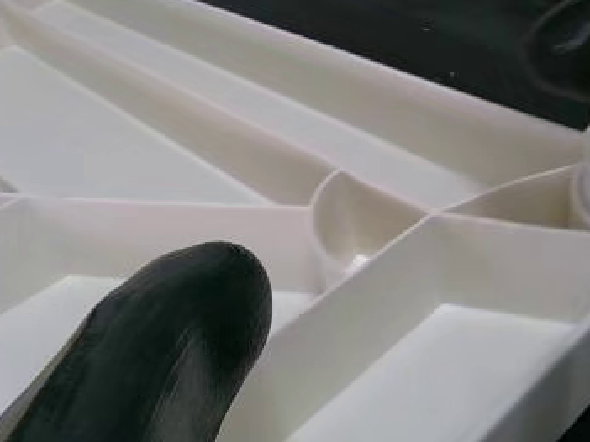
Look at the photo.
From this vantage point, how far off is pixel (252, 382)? roughly 2.9in
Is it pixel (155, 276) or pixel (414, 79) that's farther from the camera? pixel (414, 79)
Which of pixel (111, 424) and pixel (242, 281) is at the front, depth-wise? pixel (111, 424)
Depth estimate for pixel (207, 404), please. roughly 2.8in
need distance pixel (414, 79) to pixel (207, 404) roughly 3.1in
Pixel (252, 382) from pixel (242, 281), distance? roughly 0.6in
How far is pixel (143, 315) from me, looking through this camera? roughly 2.6in
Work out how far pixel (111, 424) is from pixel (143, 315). roughly 0.5in
